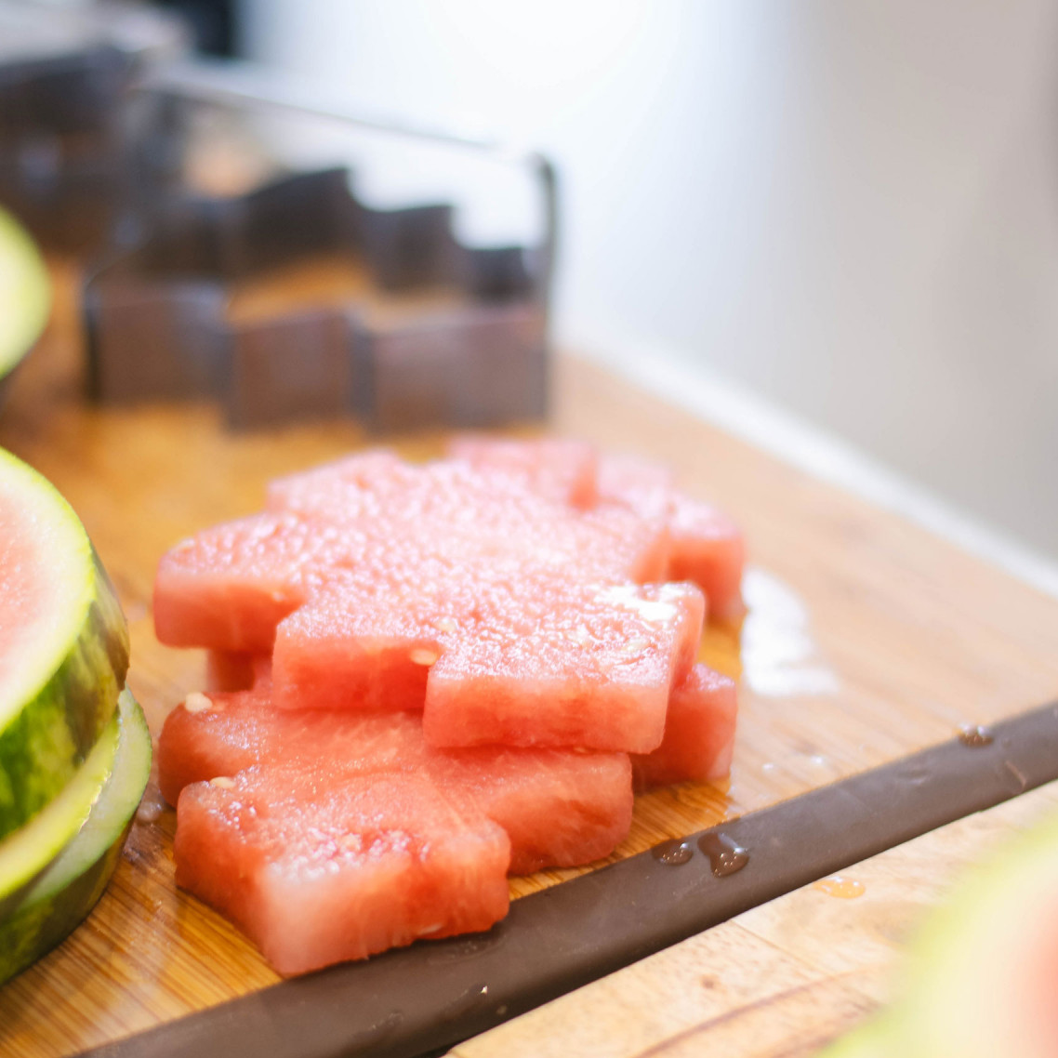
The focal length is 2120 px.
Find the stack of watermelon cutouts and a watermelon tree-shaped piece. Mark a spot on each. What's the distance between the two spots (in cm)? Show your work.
Stack of watermelon cutouts: pixel (433, 684), depth ≈ 34.5 cm
Watermelon tree-shaped piece: pixel (390, 813), depth ≈ 33.9 cm
Difference across the image ≈ 2.1 cm
Depth difference = 34.5 − 33.9 = 0.6 cm
Total distance = √(difference across the image² + depth difference²) = √(2.1² + 0.6²) = 2.2 cm
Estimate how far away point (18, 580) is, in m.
0.336
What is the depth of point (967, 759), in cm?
38.1
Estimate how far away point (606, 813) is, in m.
0.350
